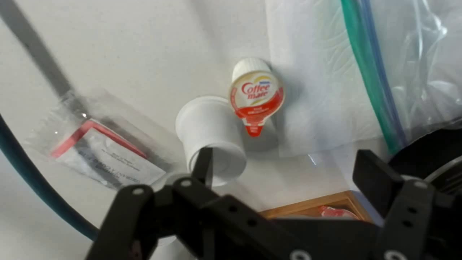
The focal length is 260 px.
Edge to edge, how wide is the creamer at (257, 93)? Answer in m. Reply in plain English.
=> The real width of the creamer at (257, 93) is roughly 0.033 meters.
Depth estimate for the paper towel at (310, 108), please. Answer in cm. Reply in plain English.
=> The paper towel at (310, 108) sits 20.4 centimeters from the camera.
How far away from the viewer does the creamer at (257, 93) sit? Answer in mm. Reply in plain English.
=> The creamer at (257, 93) has a depth from the camera of 158 millimeters.
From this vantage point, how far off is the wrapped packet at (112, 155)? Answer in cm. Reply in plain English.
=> Along the camera's viewing axis, the wrapped packet at (112, 155) is 18.8 centimeters out.
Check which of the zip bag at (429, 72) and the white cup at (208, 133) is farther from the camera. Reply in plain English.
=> Out of the zip bag at (429, 72) and the white cup at (208, 133), the one further from the camera is the zip bag.
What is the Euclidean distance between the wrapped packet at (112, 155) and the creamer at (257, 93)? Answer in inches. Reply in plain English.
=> In the real scene, the wrapped packet at (112, 155) and the creamer at (257, 93) are separated by 4.4 inches, point to point.
